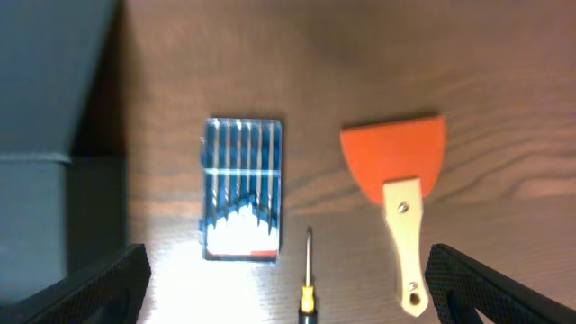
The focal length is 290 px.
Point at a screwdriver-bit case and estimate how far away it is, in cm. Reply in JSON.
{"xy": [243, 140], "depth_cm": 27.6}
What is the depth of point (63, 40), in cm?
24.0
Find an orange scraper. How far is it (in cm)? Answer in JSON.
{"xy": [392, 151], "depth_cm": 26.8}
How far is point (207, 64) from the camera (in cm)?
27.3
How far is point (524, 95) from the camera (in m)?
0.283
